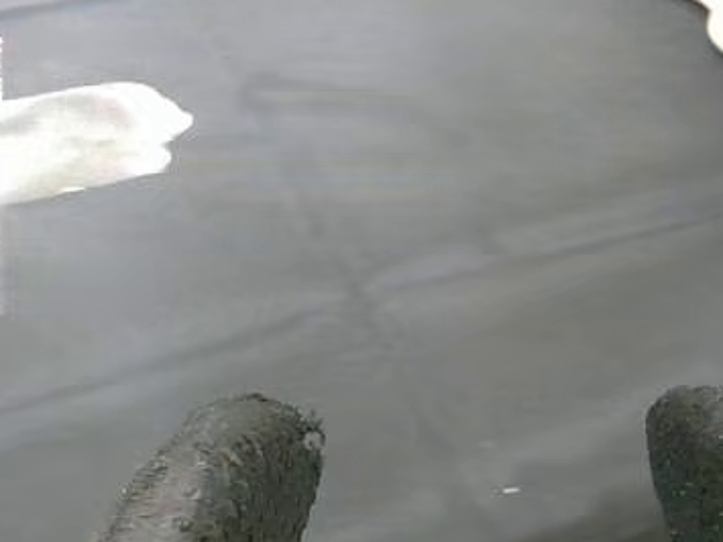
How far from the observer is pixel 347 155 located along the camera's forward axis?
0.256 m

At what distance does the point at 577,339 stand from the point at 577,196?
0.187ft

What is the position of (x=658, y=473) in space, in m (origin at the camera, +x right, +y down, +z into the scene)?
(0.037, 0.025, 0.098)

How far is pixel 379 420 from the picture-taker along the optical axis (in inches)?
7.14

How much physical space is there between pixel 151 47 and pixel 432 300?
16.1 cm

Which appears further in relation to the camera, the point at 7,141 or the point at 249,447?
the point at 7,141

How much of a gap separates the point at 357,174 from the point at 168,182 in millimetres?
55

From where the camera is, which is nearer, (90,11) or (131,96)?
(131,96)

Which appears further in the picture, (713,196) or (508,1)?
(508,1)

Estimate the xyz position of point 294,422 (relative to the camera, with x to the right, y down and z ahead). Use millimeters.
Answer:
(-8, 18, 97)

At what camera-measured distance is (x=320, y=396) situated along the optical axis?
18.7 cm

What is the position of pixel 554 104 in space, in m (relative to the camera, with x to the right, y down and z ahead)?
(0.064, -0.054, 0.276)

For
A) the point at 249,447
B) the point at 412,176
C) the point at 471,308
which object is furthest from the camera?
the point at 412,176

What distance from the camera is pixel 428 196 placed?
0.790ft

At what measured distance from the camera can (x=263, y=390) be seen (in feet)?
0.619

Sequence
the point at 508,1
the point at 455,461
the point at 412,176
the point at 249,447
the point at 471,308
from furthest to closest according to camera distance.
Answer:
the point at 508,1 > the point at 412,176 > the point at 471,308 > the point at 455,461 > the point at 249,447

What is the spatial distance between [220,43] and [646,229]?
16.8 cm

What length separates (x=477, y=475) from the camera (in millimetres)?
171

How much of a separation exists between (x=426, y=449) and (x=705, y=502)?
96 millimetres

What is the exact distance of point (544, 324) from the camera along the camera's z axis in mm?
202

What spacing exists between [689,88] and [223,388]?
191 mm

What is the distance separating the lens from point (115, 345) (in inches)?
7.90

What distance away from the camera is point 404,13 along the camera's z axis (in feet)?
1.069
